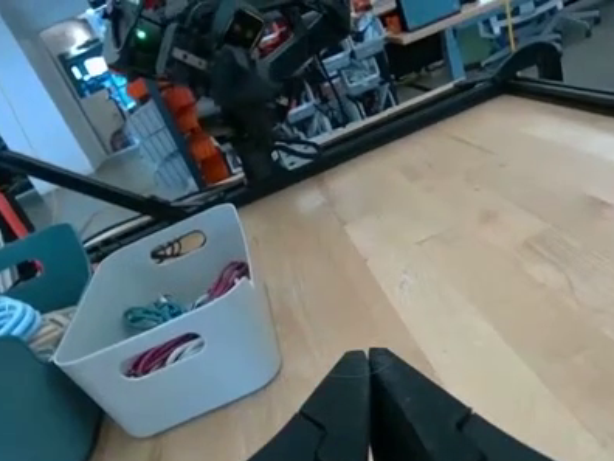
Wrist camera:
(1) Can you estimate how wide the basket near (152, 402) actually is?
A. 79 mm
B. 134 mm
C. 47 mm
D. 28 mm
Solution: B. 134 mm
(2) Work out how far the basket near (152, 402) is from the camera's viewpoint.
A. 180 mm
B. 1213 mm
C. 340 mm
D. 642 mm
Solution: C. 340 mm
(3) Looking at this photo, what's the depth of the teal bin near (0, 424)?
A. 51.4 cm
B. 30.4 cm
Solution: B. 30.4 cm
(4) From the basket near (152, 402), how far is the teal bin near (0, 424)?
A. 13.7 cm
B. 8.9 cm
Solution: B. 8.9 cm
